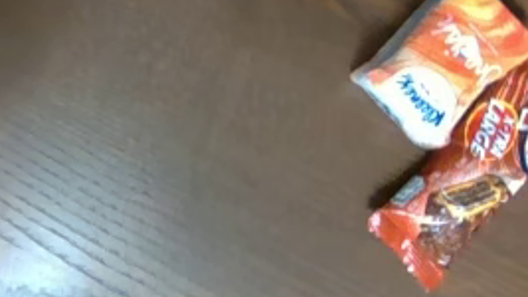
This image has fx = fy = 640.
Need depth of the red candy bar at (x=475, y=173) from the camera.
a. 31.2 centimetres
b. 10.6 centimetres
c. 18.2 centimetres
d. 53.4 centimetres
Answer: a
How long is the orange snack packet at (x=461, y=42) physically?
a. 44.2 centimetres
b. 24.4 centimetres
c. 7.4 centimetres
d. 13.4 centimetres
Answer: c
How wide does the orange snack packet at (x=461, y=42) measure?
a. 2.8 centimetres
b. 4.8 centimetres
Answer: b
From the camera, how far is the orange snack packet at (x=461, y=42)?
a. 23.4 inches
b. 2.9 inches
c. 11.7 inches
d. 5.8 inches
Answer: c
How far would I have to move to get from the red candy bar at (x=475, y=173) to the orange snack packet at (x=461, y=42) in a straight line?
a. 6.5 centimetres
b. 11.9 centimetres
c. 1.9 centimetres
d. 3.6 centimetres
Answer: a
